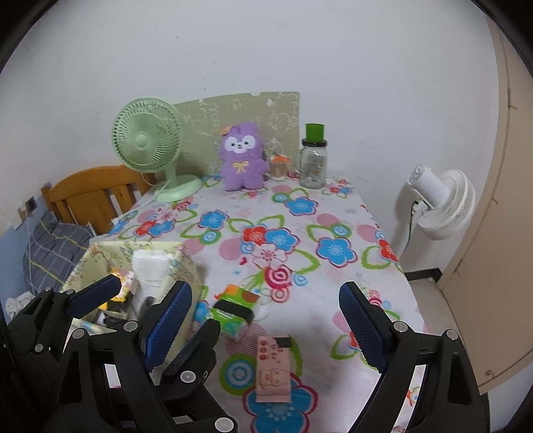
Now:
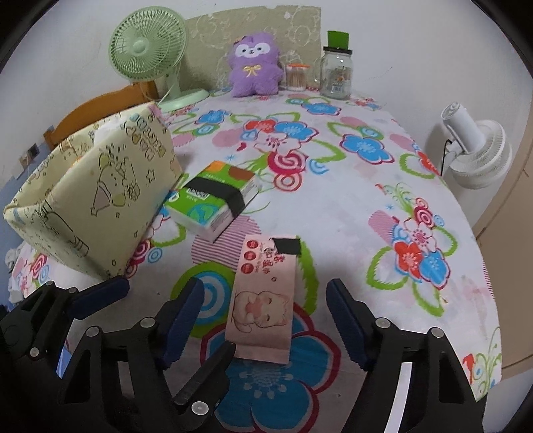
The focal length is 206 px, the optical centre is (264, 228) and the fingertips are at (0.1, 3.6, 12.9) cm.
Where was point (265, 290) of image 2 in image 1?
[274, 367]
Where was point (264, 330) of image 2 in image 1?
[276, 387]
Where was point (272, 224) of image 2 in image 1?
[274, 329]
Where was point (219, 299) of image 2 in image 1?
[248, 374]
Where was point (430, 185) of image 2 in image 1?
[385, 274]
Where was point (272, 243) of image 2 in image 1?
[275, 341]
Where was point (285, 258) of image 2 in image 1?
[283, 350]
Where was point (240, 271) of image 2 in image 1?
[259, 359]
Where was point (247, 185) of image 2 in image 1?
[255, 304]
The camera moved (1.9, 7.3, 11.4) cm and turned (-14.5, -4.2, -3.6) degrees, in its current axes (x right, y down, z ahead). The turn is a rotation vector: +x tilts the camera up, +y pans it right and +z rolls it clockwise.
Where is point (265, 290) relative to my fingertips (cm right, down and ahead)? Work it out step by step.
Match in image 1: (274, 367)
Lens distortion: large, but it has little effect on this depth
With the camera's turn undone = (274, 367) rotated by (14.5, 4.2, 3.6) degrees = (281, 302)
Parallax in x = 281 - 265 = 16 px
Pixels from centre = 281 - 264 = 17 px
Depth = (focal length * move right - pixels from centre * move ahead) / parallax = (206 * 1.9 - 17 * 11.4) / 16 = (391.4 - 193.8) / 16 = 197.6 / 16 = 12.3 cm
Right of the camera = (x - centre x) * depth / focal length = (265 - 264) * 12.3 / 206 = 0.1 cm
Down from the camera = (y - centre y) * depth / focal length = (290 - 228) * 12.3 / 206 = 3.7 cm
From the fingertips = (right, down, depth) - fingertips = (0.1, 3.7, 12.3) - (0.1, 3.6, 12.9) = (0.0, 0.1, -0.6) cm
Is that point where the fingertips would close? yes
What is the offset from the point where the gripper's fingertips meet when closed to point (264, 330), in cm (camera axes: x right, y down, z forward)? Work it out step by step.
Match in image 1: (276, 387)
Lens distortion: large, but it has little effect on this depth
With the camera's turn undone = (276, 387) rotated by (14.5, 4.2, 3.6) degrees = (281, 317)
Parallax in x = 281 - 264 = 17 px
Pixels from centre = 281 - 264 = 17 px
Depth = (focal length * move right - pixels from centre * move ahead) / parallax = (206 * 1.9 - 17 * 11.4) / 17 = (391.4 - 193.8) / 17 = 197.6 / 17 = 11.6 cm
Right of the camera ~ 0.0 cm
Down from the camera ~ 6.3 cm
From the fingertips = (right, down, depth) - fingertips = (0.0, 6.3, 11.6) - (0.1, 3.6, 12.9) = (-0.1, 2.7, -1.3) cm
Is that point where the fingertips would close? no
